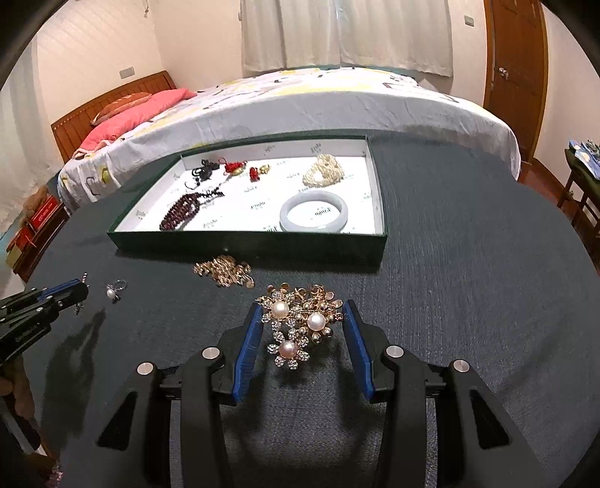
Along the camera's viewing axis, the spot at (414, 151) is 35 cm out.
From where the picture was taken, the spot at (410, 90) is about 45 cm away.
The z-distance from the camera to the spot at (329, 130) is 44 cm.
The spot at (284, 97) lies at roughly 44 cm from the camera.
